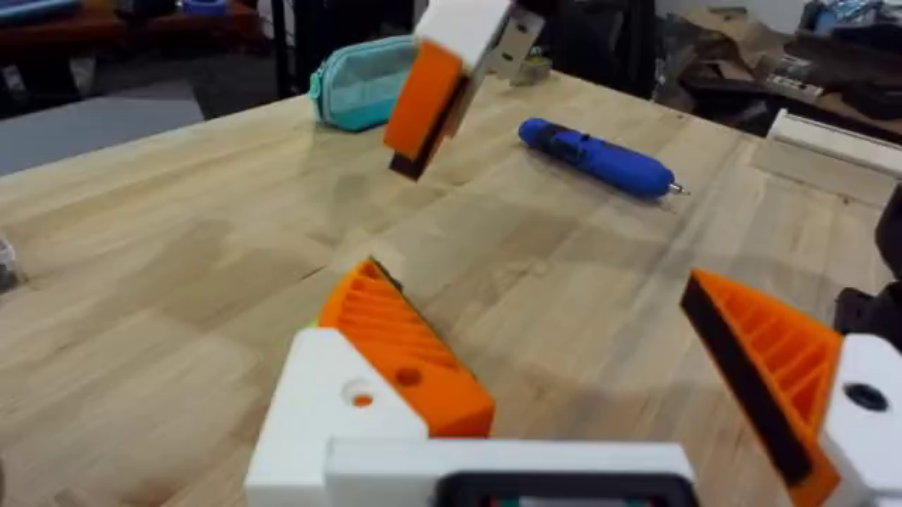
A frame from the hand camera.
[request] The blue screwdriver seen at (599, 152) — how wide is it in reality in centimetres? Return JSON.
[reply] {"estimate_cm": 4.5}
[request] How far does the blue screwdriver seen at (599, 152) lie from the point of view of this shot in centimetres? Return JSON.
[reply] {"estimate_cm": 61.8}
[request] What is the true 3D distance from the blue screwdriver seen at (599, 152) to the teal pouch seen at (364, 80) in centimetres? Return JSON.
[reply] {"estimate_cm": 31.0}
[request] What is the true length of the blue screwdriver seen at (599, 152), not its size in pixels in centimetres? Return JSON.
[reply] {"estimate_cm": 21.1}
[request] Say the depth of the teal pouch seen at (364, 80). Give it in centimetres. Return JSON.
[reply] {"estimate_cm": 65.9}
